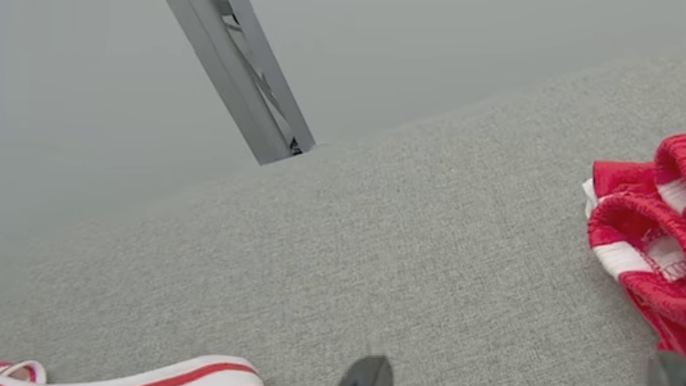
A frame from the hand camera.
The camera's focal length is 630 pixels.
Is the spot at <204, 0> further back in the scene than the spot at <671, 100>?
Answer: yep
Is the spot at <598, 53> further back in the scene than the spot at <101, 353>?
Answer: yep
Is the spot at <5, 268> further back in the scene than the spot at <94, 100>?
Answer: nope
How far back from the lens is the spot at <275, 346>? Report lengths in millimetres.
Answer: 254 mm or so.
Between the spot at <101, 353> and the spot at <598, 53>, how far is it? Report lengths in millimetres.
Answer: Roughly 589 mm in a straight line.
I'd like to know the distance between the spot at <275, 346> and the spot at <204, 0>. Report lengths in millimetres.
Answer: Roughly 493 mm in a straight line.
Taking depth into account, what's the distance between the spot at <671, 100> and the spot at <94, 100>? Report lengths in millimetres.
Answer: The distance is about 563 mm.
